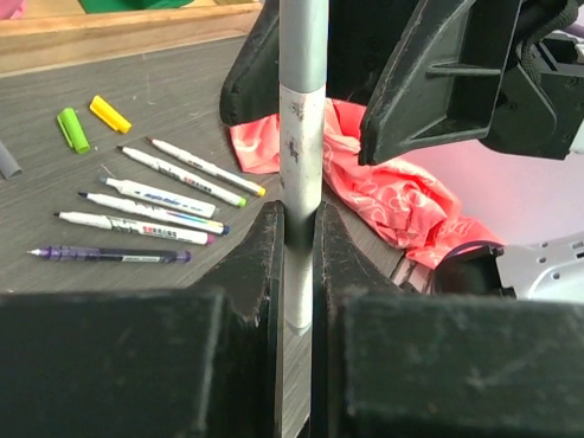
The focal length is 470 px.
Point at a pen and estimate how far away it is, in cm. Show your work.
Pixel: (108, 223)
Edge pixels: (55, 214), (214, 239)
Span in the image = √((214 - 55)² + (239 - 214)²) = 161 px
True span ≈ 13.4 cm
Depth = focal length · true span / span in the image = 470 · 13.4 / 161 = 39.1 cm
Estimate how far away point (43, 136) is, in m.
0.378
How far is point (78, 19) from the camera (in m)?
0.410
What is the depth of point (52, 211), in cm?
34.5
